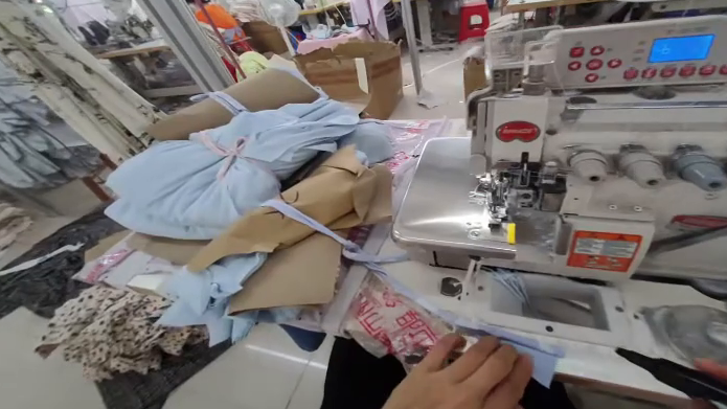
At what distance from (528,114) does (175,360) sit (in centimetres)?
150.9

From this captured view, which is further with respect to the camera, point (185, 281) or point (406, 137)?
point (406, 137)

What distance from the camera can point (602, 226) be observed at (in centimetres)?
28.8

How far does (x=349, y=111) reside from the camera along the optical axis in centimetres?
62.1

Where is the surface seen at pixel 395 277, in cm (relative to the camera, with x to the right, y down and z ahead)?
(3.9, 10.9, 41.3)

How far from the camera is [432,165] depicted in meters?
0.395

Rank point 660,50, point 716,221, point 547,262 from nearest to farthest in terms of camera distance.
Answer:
point 660,50, point 716,221, point 547,262

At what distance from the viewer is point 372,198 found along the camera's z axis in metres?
0.436

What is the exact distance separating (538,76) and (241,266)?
37.5 centimetres

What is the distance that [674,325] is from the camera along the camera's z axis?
31.3 centimetres

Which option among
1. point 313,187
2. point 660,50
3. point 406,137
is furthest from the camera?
point 406,137

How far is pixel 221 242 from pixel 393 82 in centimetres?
204.0

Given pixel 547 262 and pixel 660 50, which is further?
pixel 547 262

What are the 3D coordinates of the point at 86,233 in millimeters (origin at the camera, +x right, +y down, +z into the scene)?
(-1618, 200, 2106)

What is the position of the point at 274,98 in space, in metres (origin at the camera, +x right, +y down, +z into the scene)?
(-0.190, -0.299, 0.669)

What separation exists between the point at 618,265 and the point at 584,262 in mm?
28

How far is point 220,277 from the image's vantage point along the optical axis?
1.215ft

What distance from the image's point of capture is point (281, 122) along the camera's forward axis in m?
0.524

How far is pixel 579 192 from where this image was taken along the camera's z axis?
26.9 cm

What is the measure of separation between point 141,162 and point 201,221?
0.556 feet

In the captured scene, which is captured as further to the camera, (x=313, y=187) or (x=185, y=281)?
(x=313, y=187)

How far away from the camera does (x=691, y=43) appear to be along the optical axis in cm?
21.9

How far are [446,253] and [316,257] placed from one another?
145mm
